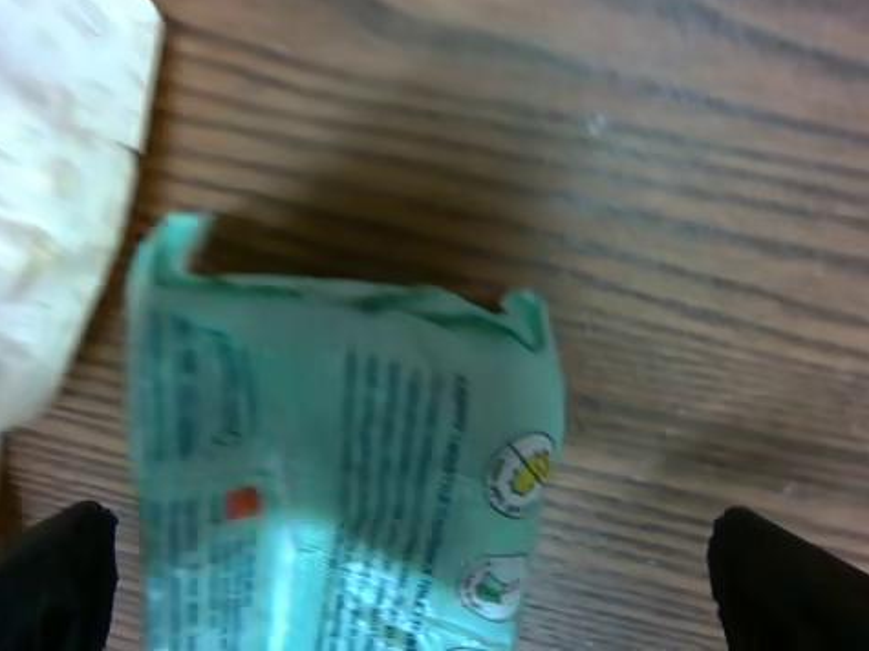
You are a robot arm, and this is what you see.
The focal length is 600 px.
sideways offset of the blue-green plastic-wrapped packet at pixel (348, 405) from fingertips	left 0.011 meters
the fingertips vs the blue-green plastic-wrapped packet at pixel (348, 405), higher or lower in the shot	lower
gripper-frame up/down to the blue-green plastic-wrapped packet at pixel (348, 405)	up 0.026 meters
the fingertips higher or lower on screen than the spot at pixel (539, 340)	lower
